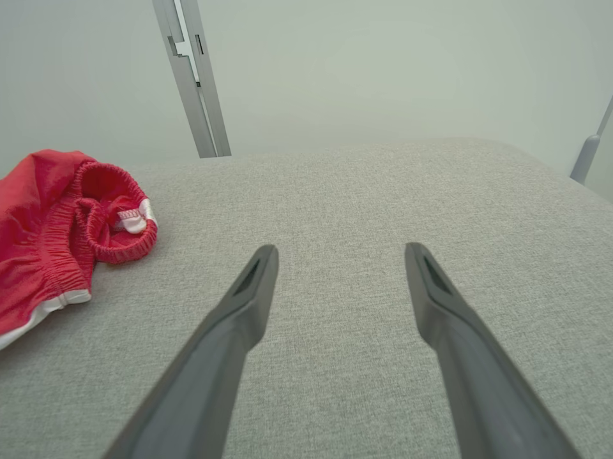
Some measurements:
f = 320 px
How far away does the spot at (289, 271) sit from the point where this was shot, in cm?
25 centimeters
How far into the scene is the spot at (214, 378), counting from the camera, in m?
0.07 meters
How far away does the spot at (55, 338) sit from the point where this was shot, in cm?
21 centimeters
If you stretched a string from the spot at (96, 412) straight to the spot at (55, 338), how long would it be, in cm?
7 centimeters
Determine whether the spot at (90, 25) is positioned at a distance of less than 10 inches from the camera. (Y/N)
N
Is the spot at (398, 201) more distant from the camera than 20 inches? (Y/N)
N
